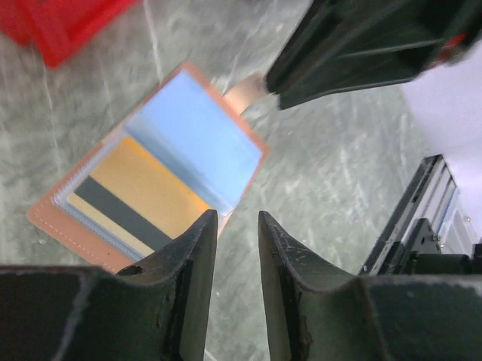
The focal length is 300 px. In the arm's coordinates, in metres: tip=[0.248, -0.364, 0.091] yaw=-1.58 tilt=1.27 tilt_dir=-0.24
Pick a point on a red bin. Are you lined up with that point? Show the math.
Red bin: pixel (59, 26)
Spot straight below the gripper: (178, 236)
Offset right in the picture ≈ -0.095 m
Offset up in the picture ≈ 0.090 m
Picture right, in the arm's axes = (cos(yaw), sin(yaw)) = (cos(-1.58), sin(-1.58)) = (-0.009, -1.000)
Picture up, in the arm's axes = (-sin(yaw), cos(yaw)) = (1.000, -0.009)
Move = offset right × picture right + offset up × picture up = -0.095 × (-0.009, -1.000) + 0.090 × (1.000, -0.009) = (0.091, 0.094) m
New position = tip + move = (0.248, -0.364) + (0.091, 0.094) = (0.339, -0.270) m
Length of the move = √(0.091² + 0.094²) = 0.131 m
Lined up (within 0.02 m)? 0.131 ≥ 0.02, so no
